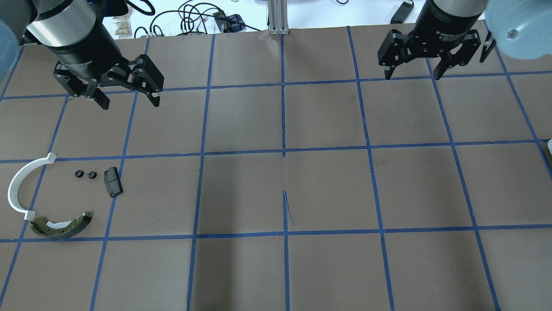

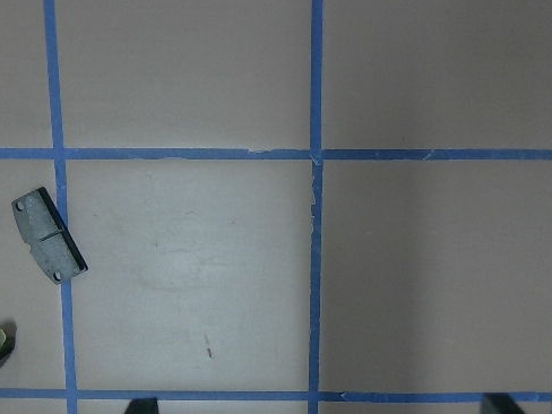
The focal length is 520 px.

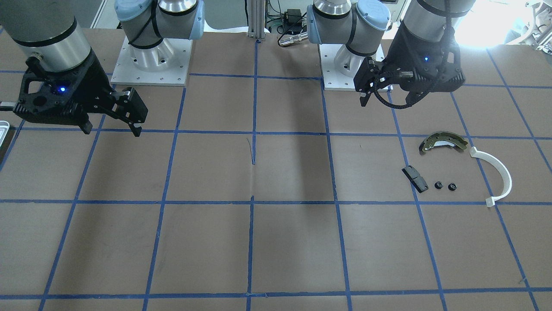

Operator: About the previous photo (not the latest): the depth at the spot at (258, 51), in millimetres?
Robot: 477 mm
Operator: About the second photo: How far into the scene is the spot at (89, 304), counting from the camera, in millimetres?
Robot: 510 mm
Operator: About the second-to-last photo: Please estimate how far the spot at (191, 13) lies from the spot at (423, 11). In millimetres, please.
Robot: 207 mm
